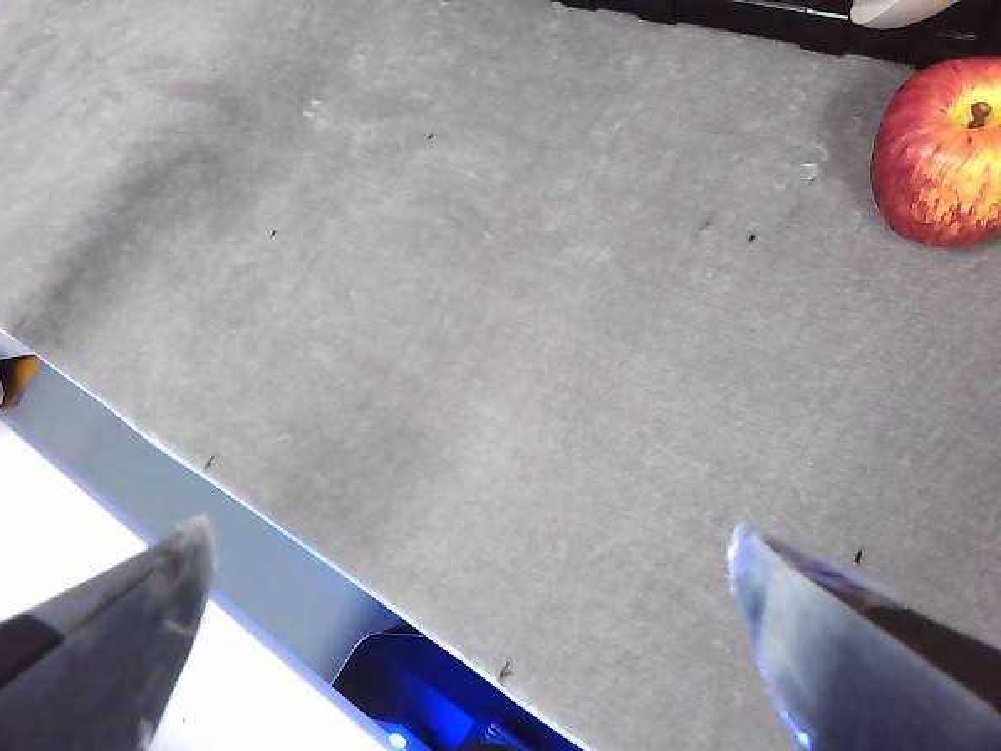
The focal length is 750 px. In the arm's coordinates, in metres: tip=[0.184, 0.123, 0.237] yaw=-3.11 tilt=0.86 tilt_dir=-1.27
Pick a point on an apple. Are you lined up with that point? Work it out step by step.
Apple: pixel (936, 163)
Spot straight below the gripper: (626, 680)
Offset right in the image ≈ 0.149 m
Offset up in the image ≈ 0.189 m
Image right, in the arm's axes = (cos(yaw), sin(yaw)) = (cos(-3.11), sin(-3.11)) = (-1.000, -0.032)
Image up, in the arm's axes = (-sin(yaw), cos(yaw)) = (0.032, -1.000)
Move = offset right × image right + offset up × image up = 0.149 × (-1.000, -0.032) + 0.189 × (0.032, -1.000) = (-0.143, -0.194) m
Target = tip + move = (0.184, 0.123) + (-0.143, -0.194) = (0.041, -0.071) m
Length of the move = √((-0.143)² + (-0.194)²) = 0.241 m
Lined up (within 0.02 m)? 0.241 ≥ 0.02, so no
